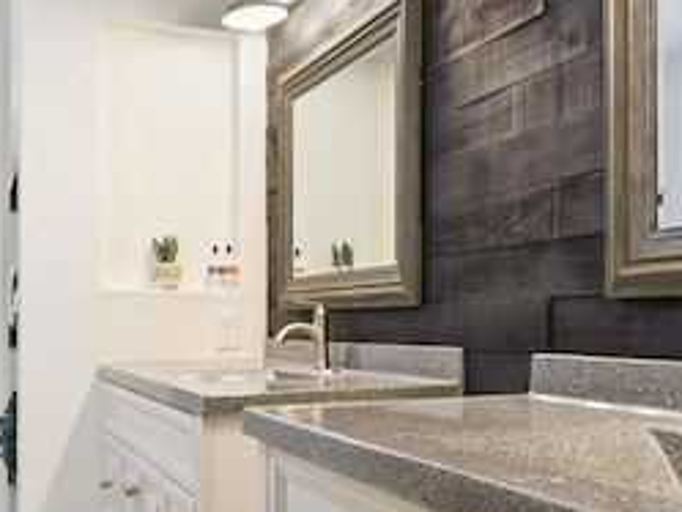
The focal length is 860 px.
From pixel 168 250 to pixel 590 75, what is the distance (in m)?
1.72

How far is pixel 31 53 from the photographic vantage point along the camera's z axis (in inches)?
109

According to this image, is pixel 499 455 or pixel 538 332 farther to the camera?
pixel 538 332

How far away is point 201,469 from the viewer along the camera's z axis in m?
1.54

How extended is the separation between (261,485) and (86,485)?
1.64 m

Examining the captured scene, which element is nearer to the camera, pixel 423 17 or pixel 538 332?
pixel 538 332

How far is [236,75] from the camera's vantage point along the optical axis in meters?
2.99

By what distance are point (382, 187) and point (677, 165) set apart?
3.01 ft

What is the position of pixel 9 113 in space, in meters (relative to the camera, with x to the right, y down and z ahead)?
(-1.27, -0.53, 3.52)

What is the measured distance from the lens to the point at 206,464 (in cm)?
153

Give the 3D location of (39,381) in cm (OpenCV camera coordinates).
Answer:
(-91, 39, 264)

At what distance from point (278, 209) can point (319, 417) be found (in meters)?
1.70

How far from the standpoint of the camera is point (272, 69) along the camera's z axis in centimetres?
292

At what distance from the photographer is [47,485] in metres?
2.64

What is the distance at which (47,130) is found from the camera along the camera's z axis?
2.74m

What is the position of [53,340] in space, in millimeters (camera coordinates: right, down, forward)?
(-876, 269, 2672)

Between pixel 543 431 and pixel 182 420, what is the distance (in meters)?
0.88

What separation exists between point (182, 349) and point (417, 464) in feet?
6.94

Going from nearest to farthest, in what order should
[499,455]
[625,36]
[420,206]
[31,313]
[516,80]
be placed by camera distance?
[499,455]
[625,36]
[516,80]
[420,206]
[31,313]

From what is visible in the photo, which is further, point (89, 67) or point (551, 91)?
point (89, 67)

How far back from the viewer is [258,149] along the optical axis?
2958 millimetres

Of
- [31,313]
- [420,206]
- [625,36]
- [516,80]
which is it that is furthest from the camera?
[31,313]

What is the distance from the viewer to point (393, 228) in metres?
2.01
